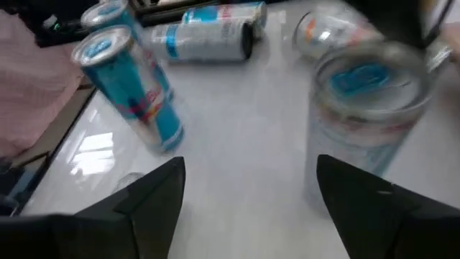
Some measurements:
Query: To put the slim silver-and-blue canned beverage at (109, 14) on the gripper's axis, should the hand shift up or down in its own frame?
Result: Up
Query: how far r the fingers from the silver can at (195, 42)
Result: 10.9 in
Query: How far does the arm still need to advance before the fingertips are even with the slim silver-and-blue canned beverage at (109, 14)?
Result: 6.7 in
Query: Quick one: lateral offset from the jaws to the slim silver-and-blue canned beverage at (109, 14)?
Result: Left: 5.3 in
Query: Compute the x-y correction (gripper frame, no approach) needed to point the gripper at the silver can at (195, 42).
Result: Left: 2.3 in and up: 2.1 in
